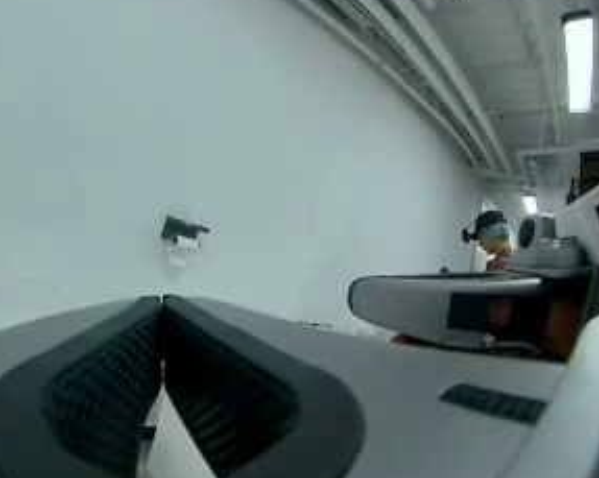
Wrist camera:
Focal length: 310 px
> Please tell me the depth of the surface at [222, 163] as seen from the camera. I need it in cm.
138
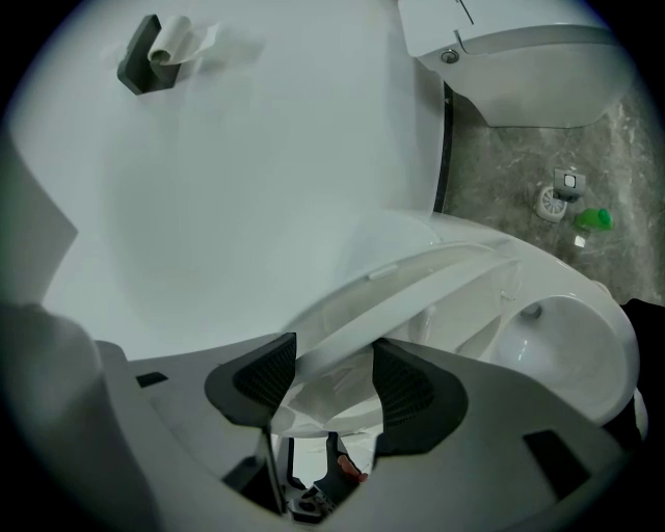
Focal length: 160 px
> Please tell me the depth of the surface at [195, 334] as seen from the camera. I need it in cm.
35
